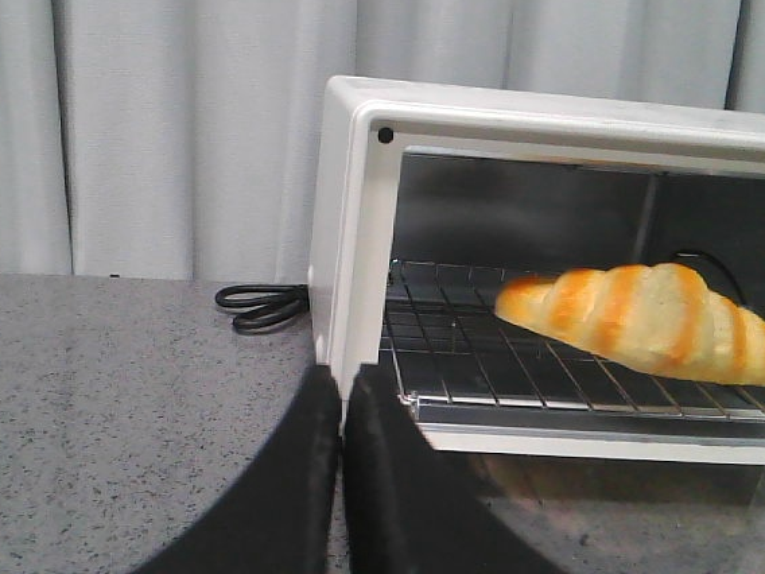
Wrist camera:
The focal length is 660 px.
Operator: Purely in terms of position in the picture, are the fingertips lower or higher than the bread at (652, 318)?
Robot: In the picture, the fingertips appear lower than the bread at (652, 318).
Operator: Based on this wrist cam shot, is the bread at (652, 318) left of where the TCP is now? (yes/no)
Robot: No.
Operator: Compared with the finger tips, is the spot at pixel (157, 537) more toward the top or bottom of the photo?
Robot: The spot at pixel (157, 537) is nearer the bottom of the photo than the finger tips.
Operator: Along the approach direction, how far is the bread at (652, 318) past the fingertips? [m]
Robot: Something like 0.212 metres.
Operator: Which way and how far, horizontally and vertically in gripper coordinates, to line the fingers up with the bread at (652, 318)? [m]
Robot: It's 0.164 metres right and 0.098 metres down.
